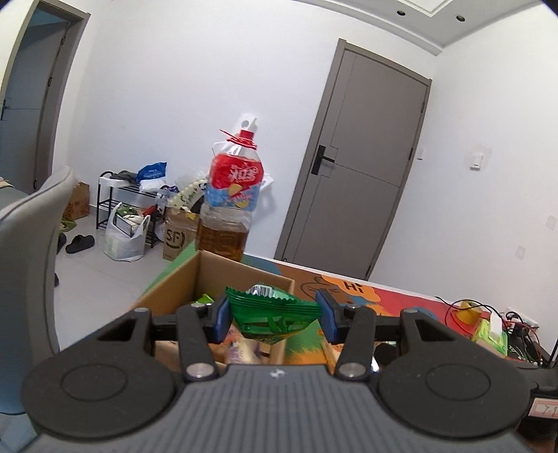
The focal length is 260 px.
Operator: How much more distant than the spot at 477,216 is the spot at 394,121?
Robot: 0.76 m more distance.
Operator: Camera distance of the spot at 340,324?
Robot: The spot at 340,324 sits about 0.10 m away.
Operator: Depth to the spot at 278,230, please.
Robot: That's 2.11 m.
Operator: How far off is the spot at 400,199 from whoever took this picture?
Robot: 1.98 m or so.
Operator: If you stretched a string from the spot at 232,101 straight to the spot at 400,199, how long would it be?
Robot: 1.56 m or so.
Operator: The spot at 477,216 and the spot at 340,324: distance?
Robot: Roughly 1.39 m.
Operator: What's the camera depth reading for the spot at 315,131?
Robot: Its depth is about 1.85 m.
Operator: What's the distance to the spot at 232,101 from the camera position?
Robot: Its depth is about 1.79 m.
